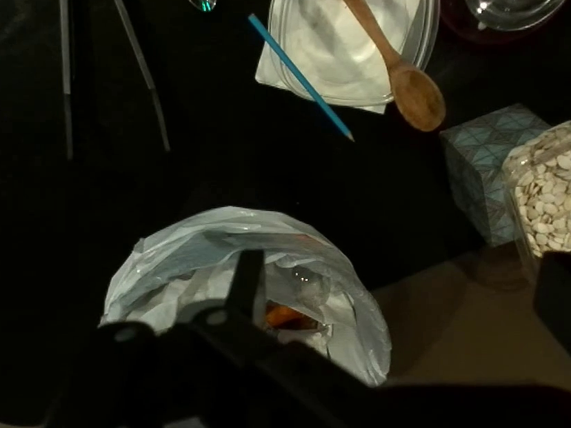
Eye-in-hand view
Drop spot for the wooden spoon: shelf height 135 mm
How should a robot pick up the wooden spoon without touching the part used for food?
Grip it by the handle
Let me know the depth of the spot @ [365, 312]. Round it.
49 centimetres
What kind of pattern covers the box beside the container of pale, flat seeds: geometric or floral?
Geometric
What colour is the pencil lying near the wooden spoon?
Blue
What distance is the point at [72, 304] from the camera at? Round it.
75 centimetres
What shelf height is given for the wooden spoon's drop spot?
The shelf height given for the wooden spoon is 135 mm.
